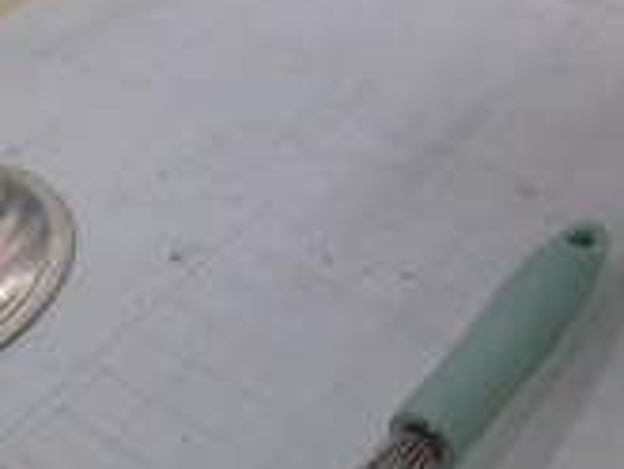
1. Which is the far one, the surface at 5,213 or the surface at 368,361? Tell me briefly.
The surface at 5,213.
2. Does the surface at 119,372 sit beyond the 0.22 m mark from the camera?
Yes.
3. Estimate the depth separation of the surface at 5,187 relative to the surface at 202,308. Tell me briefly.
About 0.057 m further away.
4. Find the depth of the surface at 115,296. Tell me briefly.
Around 0.305 m.
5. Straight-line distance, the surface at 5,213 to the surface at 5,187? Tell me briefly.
Estimated: 0.021 m.
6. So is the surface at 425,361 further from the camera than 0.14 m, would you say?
Yes.
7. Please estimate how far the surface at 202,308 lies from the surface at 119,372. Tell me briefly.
Straight line: 0.040 m.
